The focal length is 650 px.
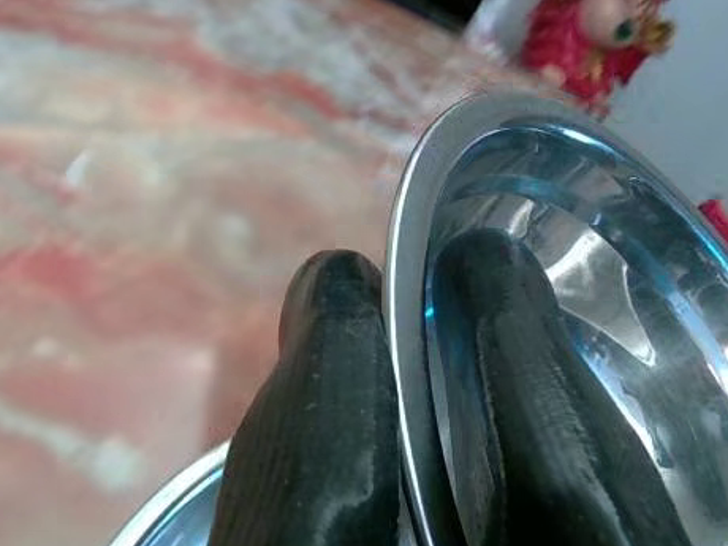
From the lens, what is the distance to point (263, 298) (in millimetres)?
280

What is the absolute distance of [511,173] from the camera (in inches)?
5.66

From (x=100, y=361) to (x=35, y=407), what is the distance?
27mm

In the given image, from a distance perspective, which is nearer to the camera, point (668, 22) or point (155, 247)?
point (155, 247)

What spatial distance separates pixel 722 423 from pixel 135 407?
0.176m

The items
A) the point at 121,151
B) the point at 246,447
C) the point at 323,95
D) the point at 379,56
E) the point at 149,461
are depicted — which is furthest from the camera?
the point at 379,56

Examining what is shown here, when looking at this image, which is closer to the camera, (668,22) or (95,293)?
(95,293)

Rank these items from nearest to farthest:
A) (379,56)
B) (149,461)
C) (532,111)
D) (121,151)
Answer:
(532,111) → (149,461) → (121,151) → (379,56)

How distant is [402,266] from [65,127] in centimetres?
27.2

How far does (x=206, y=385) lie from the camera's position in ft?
0.764

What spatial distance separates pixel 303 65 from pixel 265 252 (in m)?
0.245

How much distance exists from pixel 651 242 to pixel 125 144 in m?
0.246

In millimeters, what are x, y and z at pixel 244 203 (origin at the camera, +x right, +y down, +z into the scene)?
(-60, -35, 324)

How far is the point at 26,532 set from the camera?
0.171m

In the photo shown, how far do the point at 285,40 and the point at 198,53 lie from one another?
0.112 meters

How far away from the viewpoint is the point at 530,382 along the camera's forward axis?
0.217 ft

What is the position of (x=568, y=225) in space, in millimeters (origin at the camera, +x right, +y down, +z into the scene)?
(53, -12, 165)

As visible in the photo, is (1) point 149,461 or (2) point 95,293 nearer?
(1) point 149,461

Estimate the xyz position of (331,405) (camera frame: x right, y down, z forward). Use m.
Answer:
(-0.003, 0.013, 0.062)

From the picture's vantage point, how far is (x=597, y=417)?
0.208 feet

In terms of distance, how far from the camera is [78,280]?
0.784 ft

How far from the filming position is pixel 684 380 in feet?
0.576

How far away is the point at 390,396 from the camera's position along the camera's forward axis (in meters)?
0.067
